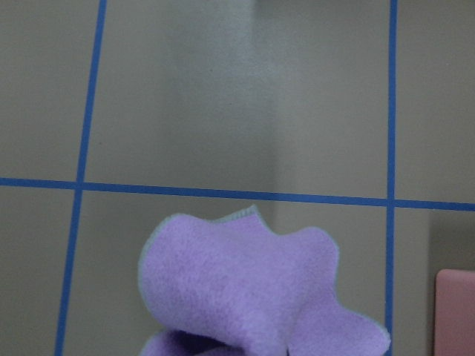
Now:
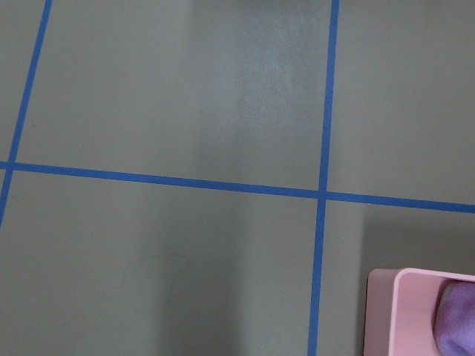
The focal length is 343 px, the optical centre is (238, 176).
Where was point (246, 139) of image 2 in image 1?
[314, 151]
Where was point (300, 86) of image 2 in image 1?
[364, 96]
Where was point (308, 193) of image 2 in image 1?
[377, 201]
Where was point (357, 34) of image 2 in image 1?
[415, 44]
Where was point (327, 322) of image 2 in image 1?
[401, 320]
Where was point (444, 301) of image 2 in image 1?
out of view
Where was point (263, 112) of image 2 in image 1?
[329, 123]
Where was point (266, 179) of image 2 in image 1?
[336, 189]
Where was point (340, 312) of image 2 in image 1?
[412, 311]
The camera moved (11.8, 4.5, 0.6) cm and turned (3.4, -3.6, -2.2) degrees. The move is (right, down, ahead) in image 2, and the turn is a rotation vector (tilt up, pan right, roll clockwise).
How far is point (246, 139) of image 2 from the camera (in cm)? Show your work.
Same point in image 1: (314, 151)
Lens distortion: small
With the camera's turn undone = (314, 151) rotated by (-3.4, 3.6, 2.2) degrees = (337, 175)
Shift in x = 337 − 246 = 91 px
Pixels from centre = 337 − 238 = 99 px
Depth = (focal length × move right − pixels from centre × move ahead) / shift = (343 × 11.8 − 99 × 0.6) / 91 = (4047.4 − 59.4) / 91 = 3988 / 91 = 43.8 cm
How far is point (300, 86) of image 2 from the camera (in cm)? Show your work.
Same point in image 1: (364, 96)
Lens distortion: small
With the camera's turn undone = (364, 96) rotated by (-3.4, 3.6, 2.2) degrees = (390, 121)
Shift in x = 390 − 300 = 90 px
Pixels from centre = 390 − 238 = 152 px
Depth = (focal length × move right − pixels from centre × move ahead) / shift = (343 × 11.8 − 152 × 0.6) / 90 = (4047.4 − 91.2) / 90 = 3956.2 / 90 = 44.0 cm
